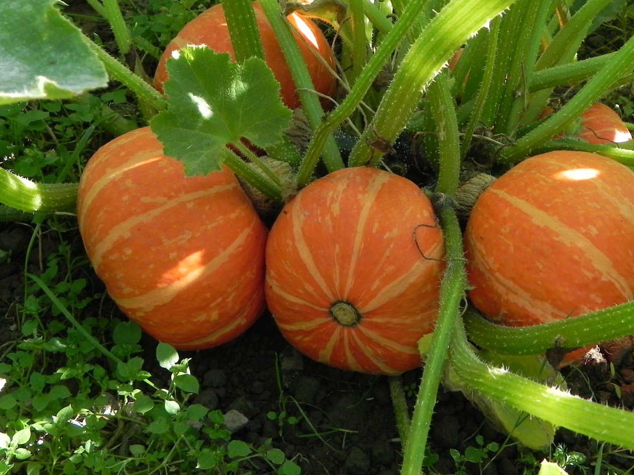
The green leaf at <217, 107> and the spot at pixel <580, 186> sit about 30 cm from each other.
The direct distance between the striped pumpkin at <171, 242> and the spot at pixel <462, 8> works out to 35 cm.
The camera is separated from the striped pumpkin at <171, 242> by 98 cm.
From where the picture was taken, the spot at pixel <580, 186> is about 98 cm away.
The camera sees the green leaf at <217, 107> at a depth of 90 cm.
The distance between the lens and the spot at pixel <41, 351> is 101 cm.
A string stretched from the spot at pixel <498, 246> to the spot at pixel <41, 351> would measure 38 cm.
